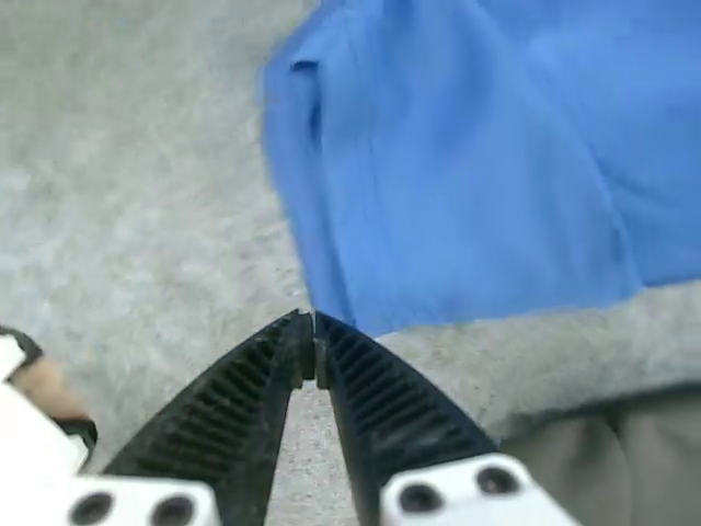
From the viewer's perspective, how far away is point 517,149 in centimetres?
16.0

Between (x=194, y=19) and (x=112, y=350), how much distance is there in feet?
0.416

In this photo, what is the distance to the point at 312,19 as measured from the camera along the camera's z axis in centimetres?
14.3

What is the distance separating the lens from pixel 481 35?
0.145 m

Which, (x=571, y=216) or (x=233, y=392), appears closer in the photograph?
(x=233, y=392)

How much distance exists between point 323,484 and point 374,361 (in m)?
0.146

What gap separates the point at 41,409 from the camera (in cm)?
20.6

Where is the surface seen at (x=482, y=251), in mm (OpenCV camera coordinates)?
(49, -2, 176)

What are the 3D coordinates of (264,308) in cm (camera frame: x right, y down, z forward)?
(-3.0, 1.9, 18.8)

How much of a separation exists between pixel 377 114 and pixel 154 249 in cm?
9.0

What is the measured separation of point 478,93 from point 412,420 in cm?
10.4

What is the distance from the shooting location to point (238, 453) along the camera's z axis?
0.278 feet

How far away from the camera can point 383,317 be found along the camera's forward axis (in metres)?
0.189

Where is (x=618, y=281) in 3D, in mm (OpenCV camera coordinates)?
(99, 8, 182)

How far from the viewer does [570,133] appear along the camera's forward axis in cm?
15.8

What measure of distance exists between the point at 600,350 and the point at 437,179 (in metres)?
0.099

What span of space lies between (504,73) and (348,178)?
0.056m

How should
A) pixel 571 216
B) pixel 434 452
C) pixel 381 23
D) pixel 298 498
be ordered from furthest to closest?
pixel 298 498 → pixel 571 216 → pixel 381 23 → pixel 434 452

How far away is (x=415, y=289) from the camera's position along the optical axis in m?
0.183

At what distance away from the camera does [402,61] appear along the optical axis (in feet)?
0.485

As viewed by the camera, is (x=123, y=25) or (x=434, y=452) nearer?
(x=434, y=452)

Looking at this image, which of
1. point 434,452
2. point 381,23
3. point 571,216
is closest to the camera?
point 434,452

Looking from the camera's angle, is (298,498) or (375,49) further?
(298,498)
